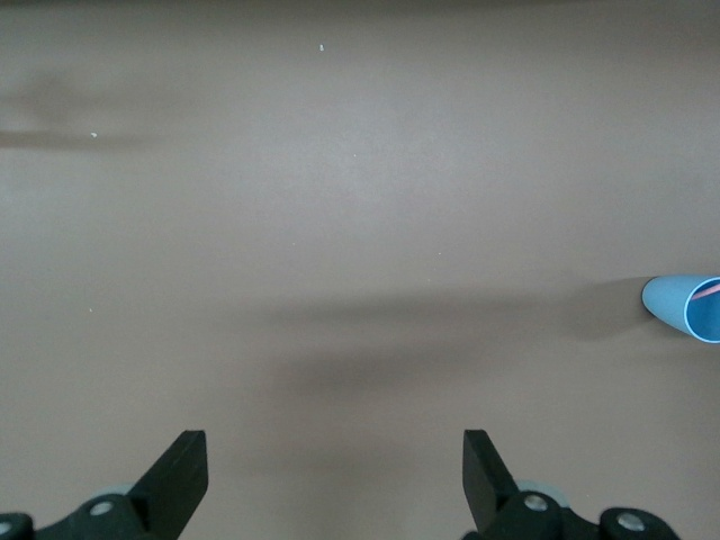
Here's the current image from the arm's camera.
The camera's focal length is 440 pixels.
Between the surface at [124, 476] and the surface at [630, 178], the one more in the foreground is the surface at [630, 178].
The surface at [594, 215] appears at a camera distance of 588 millimeters.
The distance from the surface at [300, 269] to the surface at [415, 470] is 349 millimeters.
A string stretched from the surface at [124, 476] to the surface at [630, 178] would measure 857 millimeters.
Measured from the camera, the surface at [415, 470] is 655 millimeters away.
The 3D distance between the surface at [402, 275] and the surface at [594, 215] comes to 273 millimeters.
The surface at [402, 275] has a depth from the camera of 608 millimeters.
